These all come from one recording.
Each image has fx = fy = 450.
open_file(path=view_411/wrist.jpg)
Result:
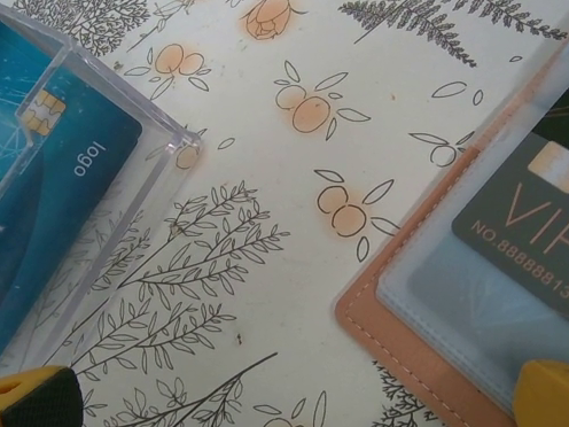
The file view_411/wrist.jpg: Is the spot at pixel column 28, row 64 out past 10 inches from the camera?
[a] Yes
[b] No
[b]
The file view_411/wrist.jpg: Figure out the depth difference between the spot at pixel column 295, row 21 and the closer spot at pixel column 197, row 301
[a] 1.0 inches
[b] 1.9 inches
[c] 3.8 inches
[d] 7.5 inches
[a]
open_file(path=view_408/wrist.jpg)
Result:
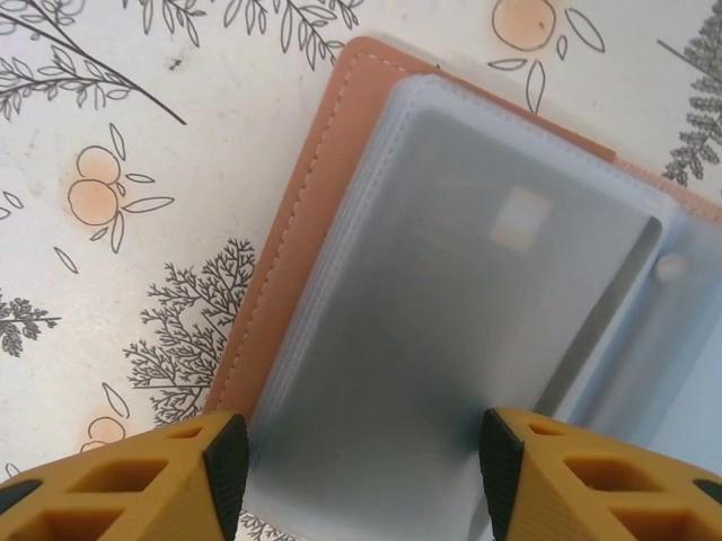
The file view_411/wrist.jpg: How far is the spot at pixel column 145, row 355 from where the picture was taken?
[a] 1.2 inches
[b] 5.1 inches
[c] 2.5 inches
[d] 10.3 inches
[b]
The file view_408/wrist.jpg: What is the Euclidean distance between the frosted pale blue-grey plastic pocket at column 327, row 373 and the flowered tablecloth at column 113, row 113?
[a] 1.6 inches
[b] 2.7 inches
[b]
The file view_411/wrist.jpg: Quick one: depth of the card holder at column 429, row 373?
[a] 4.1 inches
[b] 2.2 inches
[a]
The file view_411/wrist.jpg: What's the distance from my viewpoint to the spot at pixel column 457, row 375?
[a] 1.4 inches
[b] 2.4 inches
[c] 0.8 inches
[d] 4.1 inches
[d]
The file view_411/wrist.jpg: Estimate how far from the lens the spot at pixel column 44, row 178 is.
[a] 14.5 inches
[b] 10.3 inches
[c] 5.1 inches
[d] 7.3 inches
[c]
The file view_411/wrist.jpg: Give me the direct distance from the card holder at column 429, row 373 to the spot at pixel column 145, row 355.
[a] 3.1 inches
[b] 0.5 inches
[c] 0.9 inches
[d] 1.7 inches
[a]
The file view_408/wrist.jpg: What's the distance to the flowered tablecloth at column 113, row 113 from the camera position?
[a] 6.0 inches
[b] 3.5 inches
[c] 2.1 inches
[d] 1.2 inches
[b]
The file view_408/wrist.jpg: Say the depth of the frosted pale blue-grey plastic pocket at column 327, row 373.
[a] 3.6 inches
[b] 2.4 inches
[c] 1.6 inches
[a]
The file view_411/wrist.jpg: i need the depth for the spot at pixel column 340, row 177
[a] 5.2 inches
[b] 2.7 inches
[a]
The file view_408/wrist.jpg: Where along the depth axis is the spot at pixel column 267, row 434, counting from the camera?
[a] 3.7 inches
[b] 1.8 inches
[a]
